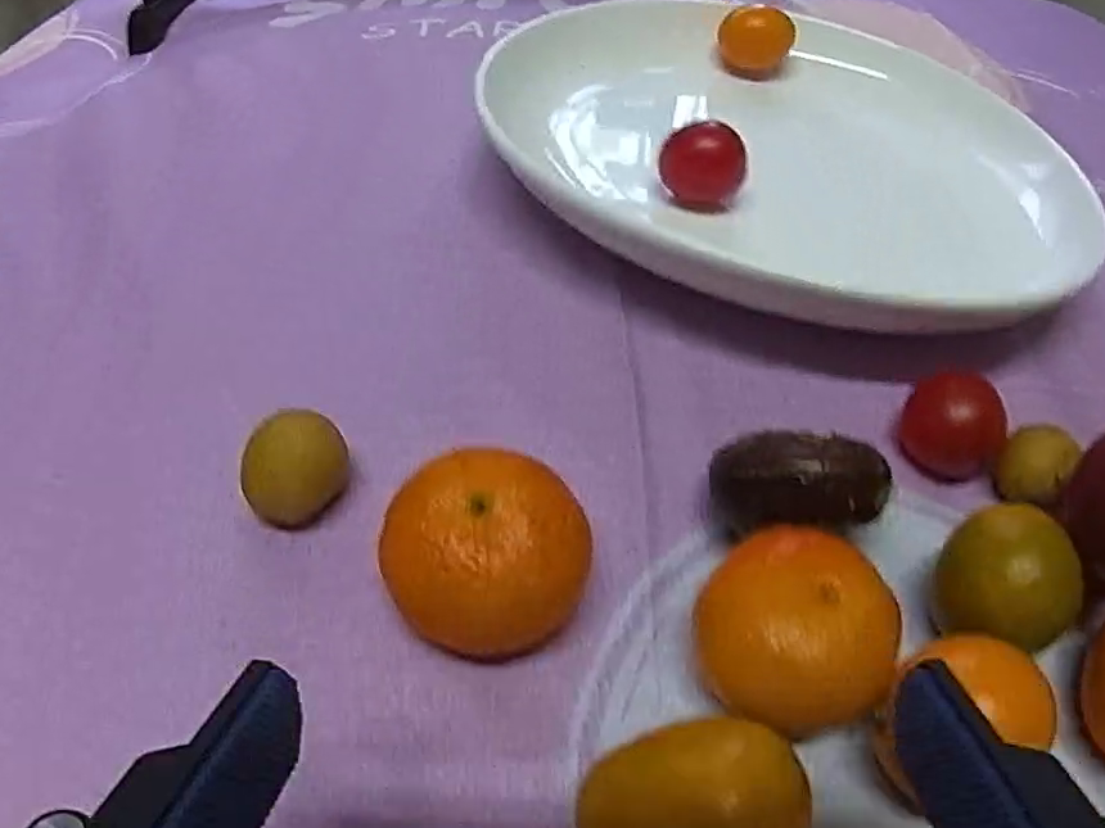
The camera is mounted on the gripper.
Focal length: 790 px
1. So between the small orange fruit at (481, 543) and the cherry tomato at (952, 421), which one is the smaller item in reality?
The cherry tomato
2. In screen terms, is the white dish at (902, 202) up or down from the cherry tomato at (952, 421)?
Up
3. The small orange fruit at (481, 543) doesn't move. Which way, right or left, does the cherry tomato at (952, 421) need to travel in the image to reach it?
Left
4. Express, in the camera's frame, the shift needed to bring the white dish at (902, 202) to the location of the small orange fruit at (481, 543): left/right, up/down, forward/back. A rough figure will do.
6 inches left, then 5 inches down, then 6 inches back
5. Does sliding the cherry tomato at (952, 421) across to the white dish at (902, 202) bring it closer to the camera or take it farther from the camera?
Farther
